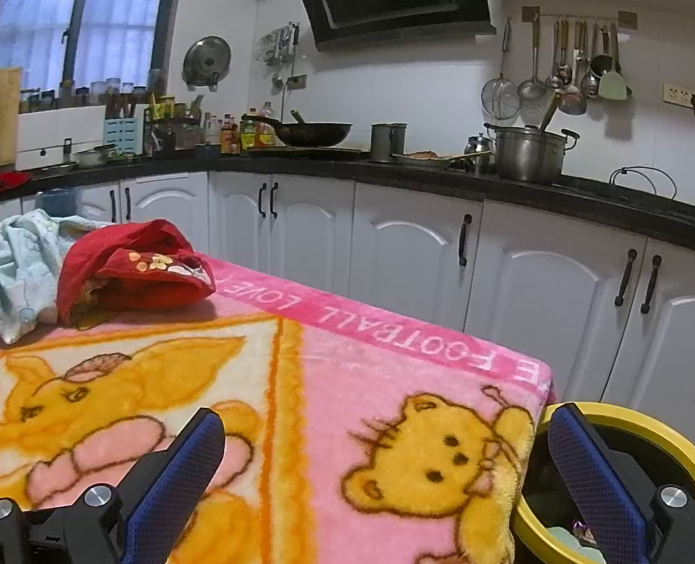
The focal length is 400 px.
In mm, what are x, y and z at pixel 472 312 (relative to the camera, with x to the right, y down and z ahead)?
(312, 73, 959)

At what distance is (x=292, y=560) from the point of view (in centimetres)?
18.8

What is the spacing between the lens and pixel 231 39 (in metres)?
2.006

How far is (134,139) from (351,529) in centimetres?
212.3

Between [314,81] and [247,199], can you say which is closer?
[247,199]

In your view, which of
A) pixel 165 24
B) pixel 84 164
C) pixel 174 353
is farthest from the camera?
pixel 165 24

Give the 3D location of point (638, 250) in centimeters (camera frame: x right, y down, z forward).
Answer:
(59.3, -7.6, 65.7)

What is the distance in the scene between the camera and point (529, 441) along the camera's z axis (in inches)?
11.95

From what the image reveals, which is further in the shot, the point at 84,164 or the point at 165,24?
the point at 165,24

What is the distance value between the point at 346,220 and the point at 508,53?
89.7cm

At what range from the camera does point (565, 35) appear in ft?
3.469

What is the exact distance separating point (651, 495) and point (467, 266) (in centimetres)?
91.9

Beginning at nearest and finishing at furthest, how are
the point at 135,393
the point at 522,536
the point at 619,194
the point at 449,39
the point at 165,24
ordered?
the point at 522,536
the point at 135,393
the point at 619,194
the point at 449,39
the point at 165,24

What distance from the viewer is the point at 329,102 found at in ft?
5.980

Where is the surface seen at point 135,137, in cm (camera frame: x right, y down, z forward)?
(-111.5, -76.5, 177.6)

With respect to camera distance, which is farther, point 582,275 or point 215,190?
point 215,190

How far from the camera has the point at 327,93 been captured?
5.990 ft

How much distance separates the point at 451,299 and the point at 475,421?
693 millimetres

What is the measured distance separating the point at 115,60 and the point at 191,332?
6.874 feet

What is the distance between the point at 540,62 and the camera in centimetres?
115.0

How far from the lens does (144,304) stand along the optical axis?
1.614ft

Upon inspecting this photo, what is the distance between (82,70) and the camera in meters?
1.541

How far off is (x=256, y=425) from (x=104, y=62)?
226.4 centimetres
